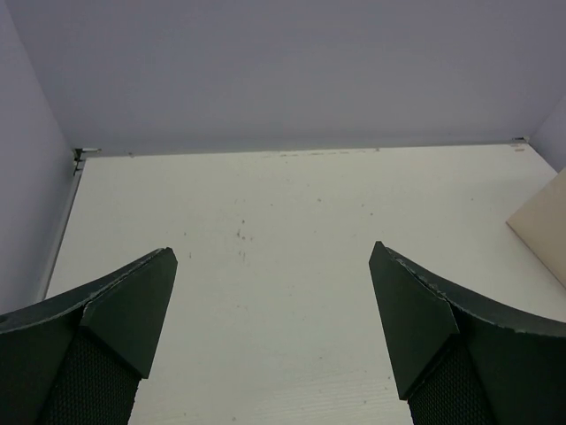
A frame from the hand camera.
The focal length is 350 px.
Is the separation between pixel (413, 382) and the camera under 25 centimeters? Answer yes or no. Yes.
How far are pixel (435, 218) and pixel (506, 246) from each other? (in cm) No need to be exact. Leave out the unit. 14
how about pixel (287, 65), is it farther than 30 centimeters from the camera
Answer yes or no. Yes.
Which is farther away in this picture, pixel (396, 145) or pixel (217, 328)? pixel (396, 145)
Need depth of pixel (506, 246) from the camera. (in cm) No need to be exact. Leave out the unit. 67
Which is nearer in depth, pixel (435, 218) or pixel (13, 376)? pixel (13, 376)
